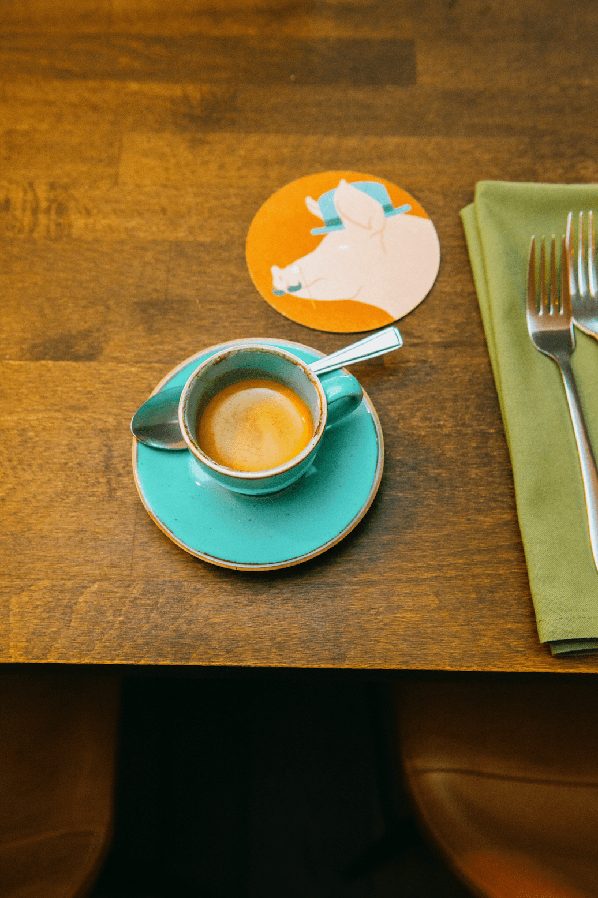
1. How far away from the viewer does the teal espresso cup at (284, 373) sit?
About 30 cm
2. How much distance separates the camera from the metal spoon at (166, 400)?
About 30 cm
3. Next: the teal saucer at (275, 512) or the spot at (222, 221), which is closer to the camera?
The teal saucer at (275, 512)
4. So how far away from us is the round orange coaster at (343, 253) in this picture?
About 36 cm
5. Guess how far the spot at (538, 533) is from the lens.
About 30 cm
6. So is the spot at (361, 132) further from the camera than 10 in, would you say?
Yes
